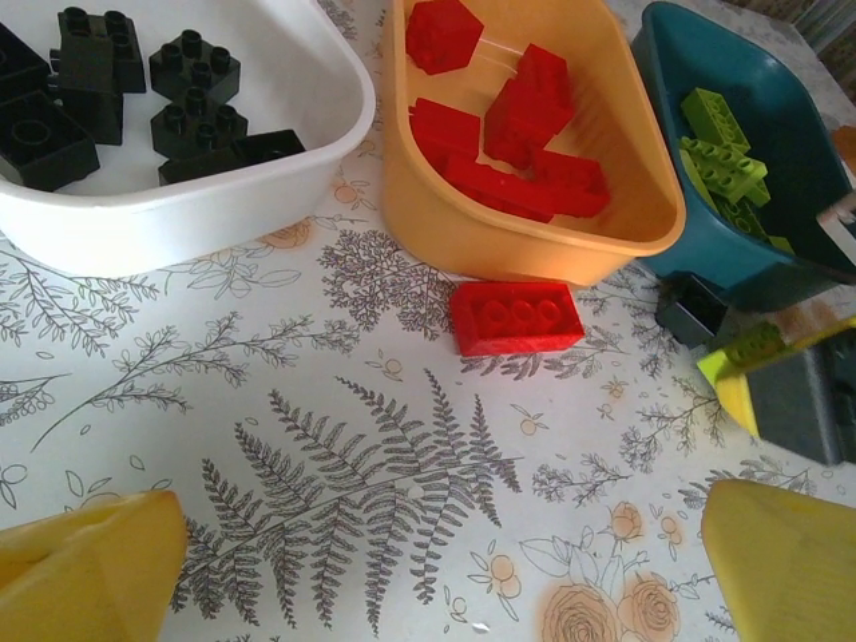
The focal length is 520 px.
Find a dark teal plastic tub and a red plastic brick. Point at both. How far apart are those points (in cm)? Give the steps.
Dark teal plastic tub: at (685, 52), depth ≈ 43.3 cm
Red plastic brick: at (498, 317), depth ≈ 25.9 cm
Offset across the image ≈ 28.7 cm
Depth offset = 43.3 − 25.9 = 17.4 cm
Straight-line distance = √(offset across the image² + depth offset²) = √(28.7² + 17.4²) = 33.6 cm
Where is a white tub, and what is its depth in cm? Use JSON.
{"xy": [111, 224], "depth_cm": 17.1}
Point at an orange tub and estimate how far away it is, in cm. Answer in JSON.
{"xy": [444, 228], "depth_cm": 24.0}
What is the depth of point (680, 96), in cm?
46.2
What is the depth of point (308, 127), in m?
0.28
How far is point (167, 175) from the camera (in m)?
0.21
